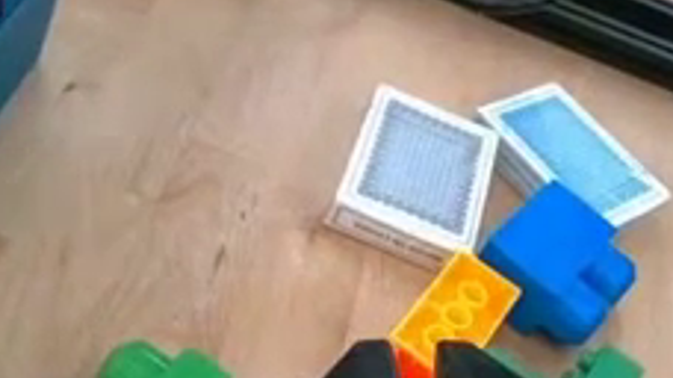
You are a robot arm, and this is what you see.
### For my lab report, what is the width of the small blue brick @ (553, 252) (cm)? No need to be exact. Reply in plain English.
The small blue brick @ (553, 252) is roughly 6 centimeters across.

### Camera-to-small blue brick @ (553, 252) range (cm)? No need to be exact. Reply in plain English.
Seen from the camera, the small blue brick @ (553, 252) lies at a depth of 42 centimeters.

